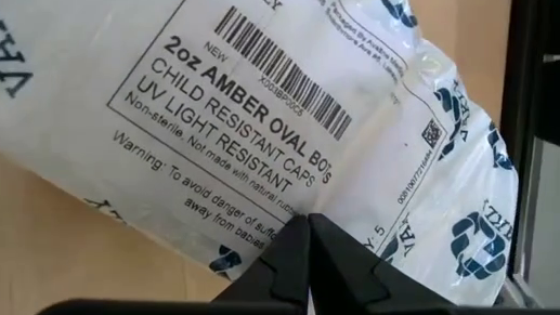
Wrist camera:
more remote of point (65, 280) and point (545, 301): Point (545, 301).
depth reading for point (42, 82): 7.9 cm.
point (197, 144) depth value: 8.9 cm.
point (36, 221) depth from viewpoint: 9.7 cm.
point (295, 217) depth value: 10.0 cm.
